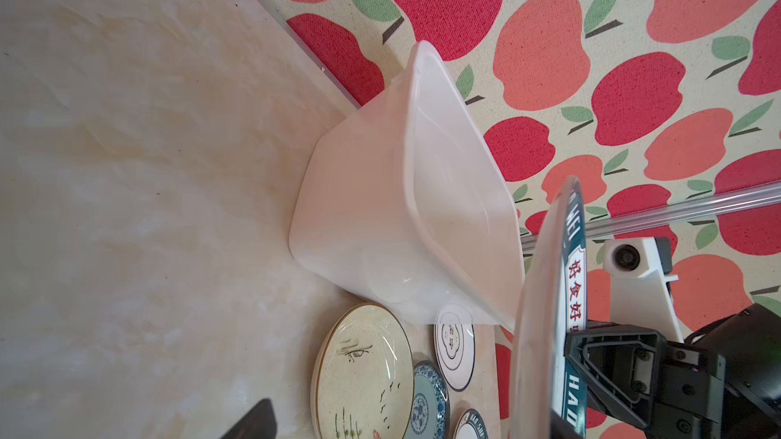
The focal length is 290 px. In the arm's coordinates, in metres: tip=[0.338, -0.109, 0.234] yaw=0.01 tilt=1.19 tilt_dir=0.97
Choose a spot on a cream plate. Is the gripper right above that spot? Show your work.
Cream plate: at (361, 383)
Where the gripper would land: (151, 391)
Offset right in the picture: about 0.215 m
Offset up in the picture: about 0.001 m
Picture right, in the arm's axes = (cos(yaw), sin(yaw)) = (cos(0.01), sin(0.01)) = (1.000, 0.010)
Picture up, in the arm's axes = (-sin(yaw), cos(yaw)) = (-0.010, 1.000)
Move = offset right * picture right + offset up * picture up = 0.215 * (1.000, 0.010) + 0.001 * (-0.010, 1.000) = (0.215, 0.003) m
New position = tip + move = (0.338, -0.109) + (0.215, 0.003) = (0.553, -0.106) m
Length of the move = sqrt(0.215^2 + 0.003^2) = 0.215 m
Lined up (within 0.02 m)? 0.215 >= 0.02, so no
